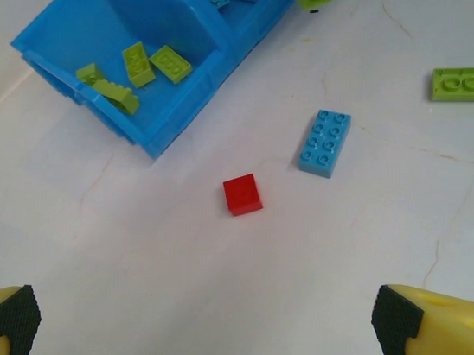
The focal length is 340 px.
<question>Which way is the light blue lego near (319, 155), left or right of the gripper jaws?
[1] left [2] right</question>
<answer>[2]</answer>
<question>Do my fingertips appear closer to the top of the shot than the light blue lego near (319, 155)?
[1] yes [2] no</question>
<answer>[2]</answer>
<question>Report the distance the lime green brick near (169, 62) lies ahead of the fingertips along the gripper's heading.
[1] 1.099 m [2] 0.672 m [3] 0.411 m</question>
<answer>[3]</answer>
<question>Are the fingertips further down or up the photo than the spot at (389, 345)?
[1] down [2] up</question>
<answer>[2]</answer>
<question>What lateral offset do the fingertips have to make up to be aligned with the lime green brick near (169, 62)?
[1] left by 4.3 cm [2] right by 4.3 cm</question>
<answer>[1]</answer>
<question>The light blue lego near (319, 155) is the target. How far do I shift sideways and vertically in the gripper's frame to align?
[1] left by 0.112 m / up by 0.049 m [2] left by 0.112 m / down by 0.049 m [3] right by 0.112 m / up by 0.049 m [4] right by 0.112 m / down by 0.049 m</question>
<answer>[4]</answer>
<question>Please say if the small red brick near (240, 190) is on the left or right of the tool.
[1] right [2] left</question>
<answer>[1]</answer>
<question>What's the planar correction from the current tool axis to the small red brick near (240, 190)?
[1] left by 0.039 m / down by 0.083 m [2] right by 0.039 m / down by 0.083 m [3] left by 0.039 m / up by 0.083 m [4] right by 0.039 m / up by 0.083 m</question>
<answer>[2]</answer>
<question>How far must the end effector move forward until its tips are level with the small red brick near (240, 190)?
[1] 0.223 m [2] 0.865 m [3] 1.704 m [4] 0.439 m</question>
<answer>[1]</answer>
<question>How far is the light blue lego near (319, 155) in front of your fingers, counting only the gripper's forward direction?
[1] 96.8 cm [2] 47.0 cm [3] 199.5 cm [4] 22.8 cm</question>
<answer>[4]</answer>
